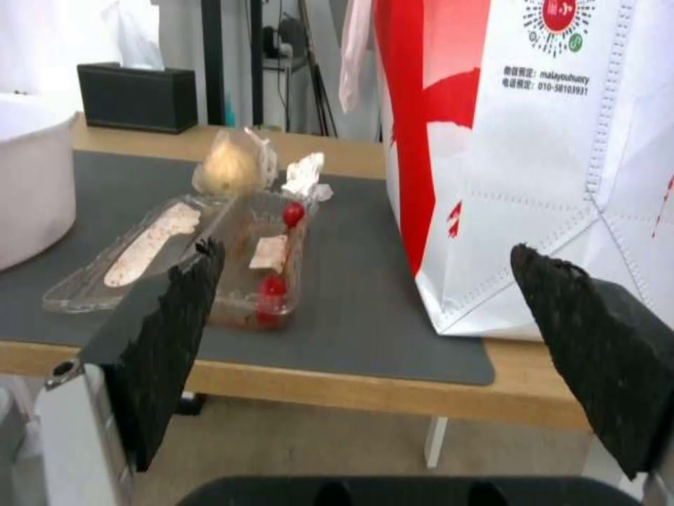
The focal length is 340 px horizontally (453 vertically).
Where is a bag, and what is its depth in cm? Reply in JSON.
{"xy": [527, 109], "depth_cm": 24.5}
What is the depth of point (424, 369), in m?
0.271
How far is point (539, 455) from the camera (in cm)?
120.3
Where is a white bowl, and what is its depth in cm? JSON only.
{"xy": [36, 143], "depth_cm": 33.6}
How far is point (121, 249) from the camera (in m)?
0.377
